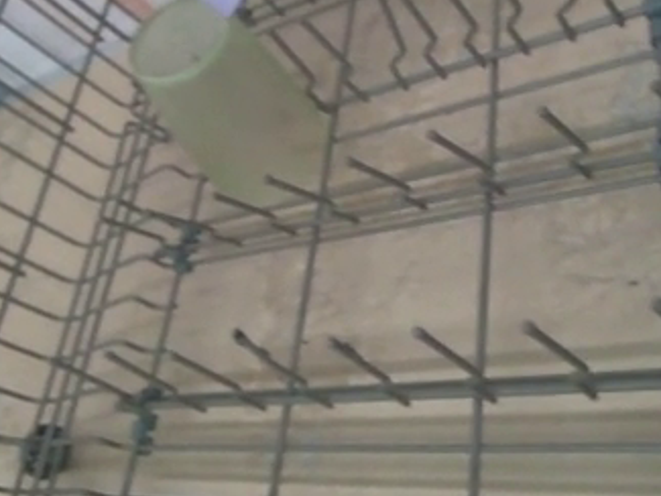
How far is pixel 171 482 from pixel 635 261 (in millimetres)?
296

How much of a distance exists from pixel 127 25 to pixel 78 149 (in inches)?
7.52

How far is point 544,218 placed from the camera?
1.372 ft

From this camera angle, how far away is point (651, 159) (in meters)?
0.390

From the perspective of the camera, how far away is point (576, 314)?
0.385 meters

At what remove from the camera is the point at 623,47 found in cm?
43.0

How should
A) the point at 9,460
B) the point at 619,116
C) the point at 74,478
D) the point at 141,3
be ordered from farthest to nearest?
the point at 141,3 > the point at 9,460 > the point at 74,478 > the point at 619,116

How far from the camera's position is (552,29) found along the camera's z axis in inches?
18.35

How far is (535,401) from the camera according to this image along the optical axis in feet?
1.241

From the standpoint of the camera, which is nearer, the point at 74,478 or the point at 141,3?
the point at 74,478

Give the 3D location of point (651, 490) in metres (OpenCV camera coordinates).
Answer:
(0.130, 0.098, 0.334)

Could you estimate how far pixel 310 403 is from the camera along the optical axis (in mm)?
456

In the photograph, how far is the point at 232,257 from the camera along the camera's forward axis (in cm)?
54.6

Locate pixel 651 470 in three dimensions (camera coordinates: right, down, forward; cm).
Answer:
(13.2, 9.0, 33.7)

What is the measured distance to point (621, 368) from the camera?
0.362m

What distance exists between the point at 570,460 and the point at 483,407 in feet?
0.160

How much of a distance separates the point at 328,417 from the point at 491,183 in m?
0.155

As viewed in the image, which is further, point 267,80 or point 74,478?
point 74,478

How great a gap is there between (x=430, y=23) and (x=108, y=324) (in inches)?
12.52

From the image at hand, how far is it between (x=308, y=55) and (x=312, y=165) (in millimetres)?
140

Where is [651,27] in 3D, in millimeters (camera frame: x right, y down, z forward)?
(158, -108, 385)

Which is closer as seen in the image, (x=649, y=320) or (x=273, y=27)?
(x=649, y=320)

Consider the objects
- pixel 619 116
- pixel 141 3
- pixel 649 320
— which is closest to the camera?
pixel 649 320
